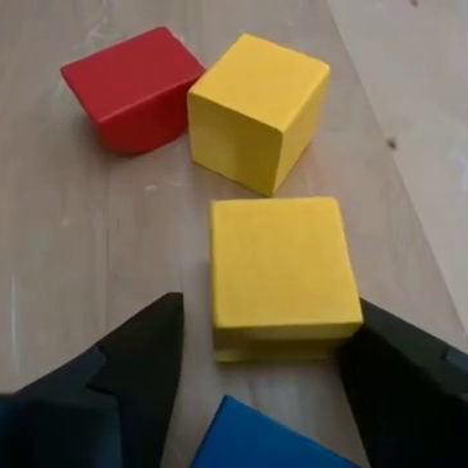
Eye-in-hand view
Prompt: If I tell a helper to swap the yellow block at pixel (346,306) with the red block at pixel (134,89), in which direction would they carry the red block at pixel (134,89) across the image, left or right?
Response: Right

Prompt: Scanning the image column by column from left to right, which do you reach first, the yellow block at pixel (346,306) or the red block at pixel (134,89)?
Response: The red block

